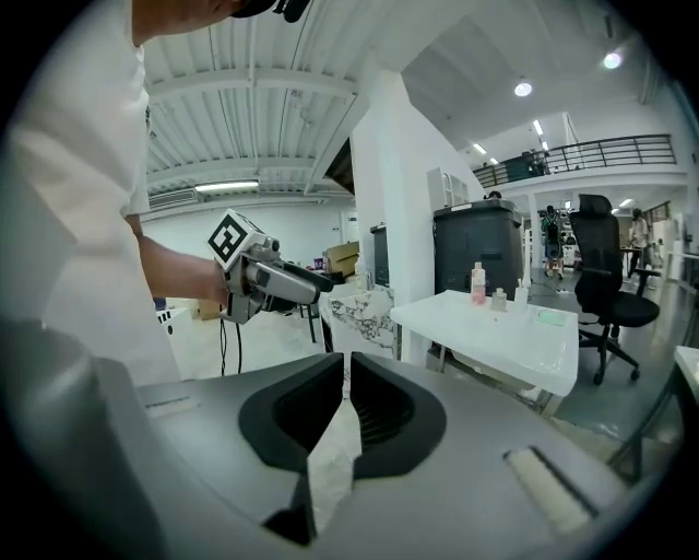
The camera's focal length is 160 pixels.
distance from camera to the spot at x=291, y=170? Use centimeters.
293.7 centimeters.

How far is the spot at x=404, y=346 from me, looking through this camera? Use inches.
43.6 inches.

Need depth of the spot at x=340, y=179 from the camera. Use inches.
124.4 inches.

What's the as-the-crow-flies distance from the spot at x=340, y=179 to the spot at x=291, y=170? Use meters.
1.038 meters.

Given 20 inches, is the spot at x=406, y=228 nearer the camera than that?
No.

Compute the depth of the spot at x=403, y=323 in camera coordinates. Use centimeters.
69.1 centimeters.

